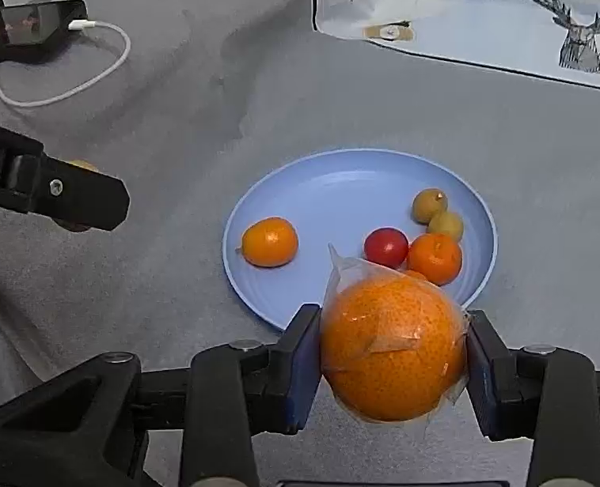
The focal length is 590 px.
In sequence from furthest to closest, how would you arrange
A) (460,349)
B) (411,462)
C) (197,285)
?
(197,285), (411,462), (460,349)

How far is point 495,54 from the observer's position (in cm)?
62.0

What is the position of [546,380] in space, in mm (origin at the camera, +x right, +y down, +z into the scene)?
(37, 22, 84)

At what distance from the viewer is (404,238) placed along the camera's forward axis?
406 millimetres

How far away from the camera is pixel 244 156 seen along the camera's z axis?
0.532 meters

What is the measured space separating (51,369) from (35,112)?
0.173m

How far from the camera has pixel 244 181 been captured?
50.7cm

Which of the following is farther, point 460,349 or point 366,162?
point 366,162

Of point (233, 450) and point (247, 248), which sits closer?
point (233, 450)

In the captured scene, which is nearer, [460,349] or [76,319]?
[460,349]

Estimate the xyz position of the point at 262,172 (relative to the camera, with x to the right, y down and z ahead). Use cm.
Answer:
(-3.3, -6.1, 51.5)

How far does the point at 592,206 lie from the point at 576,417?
417 mm

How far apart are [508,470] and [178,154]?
352 millimetres

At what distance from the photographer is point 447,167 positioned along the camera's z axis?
1.623 feet

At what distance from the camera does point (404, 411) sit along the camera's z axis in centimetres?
11.5

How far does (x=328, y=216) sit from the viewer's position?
17.99 inches

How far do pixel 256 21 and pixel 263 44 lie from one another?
0.028m

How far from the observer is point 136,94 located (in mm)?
447

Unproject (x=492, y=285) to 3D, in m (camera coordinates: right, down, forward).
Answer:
(0.133, 0.030, 0.397)

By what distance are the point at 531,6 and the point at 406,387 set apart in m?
0.686

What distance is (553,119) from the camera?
521 mm

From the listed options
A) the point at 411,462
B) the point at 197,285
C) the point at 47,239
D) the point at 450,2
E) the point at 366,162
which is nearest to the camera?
the point at 411,462

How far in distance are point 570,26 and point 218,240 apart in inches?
19.60
